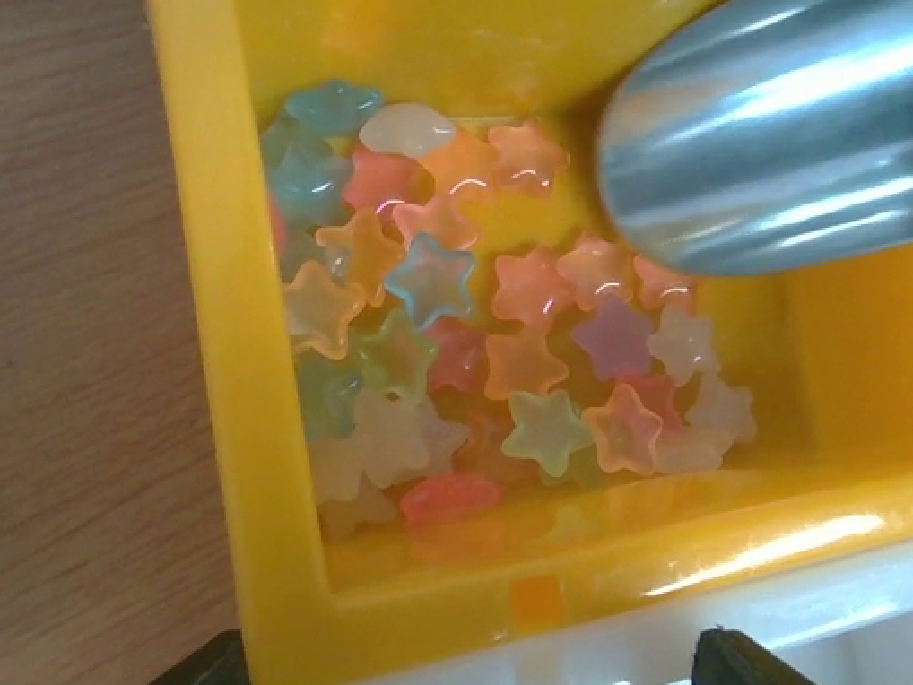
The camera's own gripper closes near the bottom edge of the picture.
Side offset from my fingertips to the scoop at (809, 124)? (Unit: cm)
right by 7.0 cm

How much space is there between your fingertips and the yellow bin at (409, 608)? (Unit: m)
0.018 m

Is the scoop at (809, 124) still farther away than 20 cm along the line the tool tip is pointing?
nope

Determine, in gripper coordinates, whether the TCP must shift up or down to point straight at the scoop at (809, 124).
up

